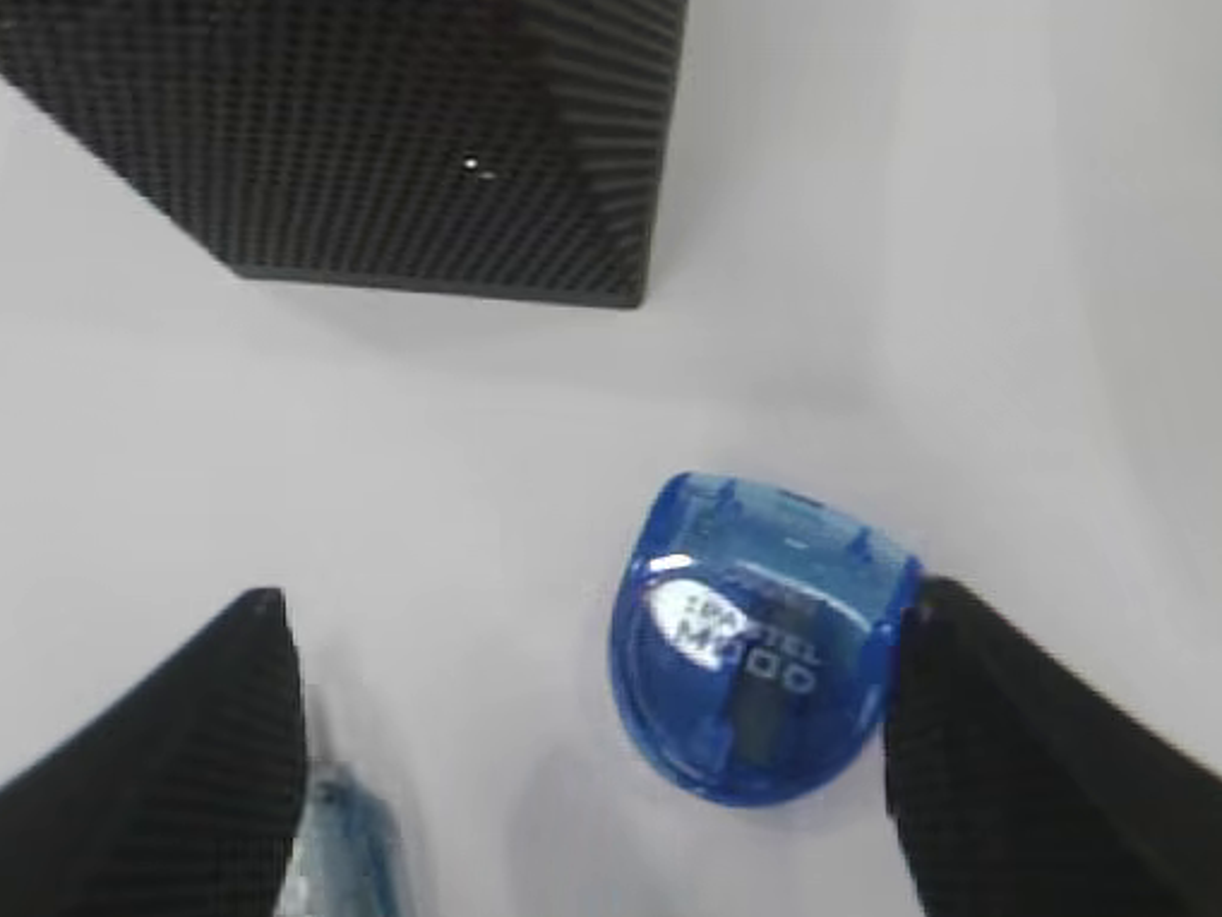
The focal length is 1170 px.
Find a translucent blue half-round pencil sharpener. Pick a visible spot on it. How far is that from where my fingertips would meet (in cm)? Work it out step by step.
Where the fingertips would meet: pixel (586, 617), depth ≈ 12.1 cm
Translucent blue half-round pencil sharpener: pixel (757, 639), depth ≈ 15.0 cm
Forward = object depth - fingertip depth = 15.0 - 12.1 = 2.9 cm
Right of the fingertips ≈ 2.1 cm
Down from the fingertips ≈ 0.9 cm
Straight-line distance = sqrt(forward^2 + right^2 + down^2) = sqrt(2.9^2 + 2.1^2 + 0.9^2) = 3.7 cm
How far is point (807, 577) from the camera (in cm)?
15.3
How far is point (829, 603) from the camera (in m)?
0.151
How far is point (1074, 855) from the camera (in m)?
0.081
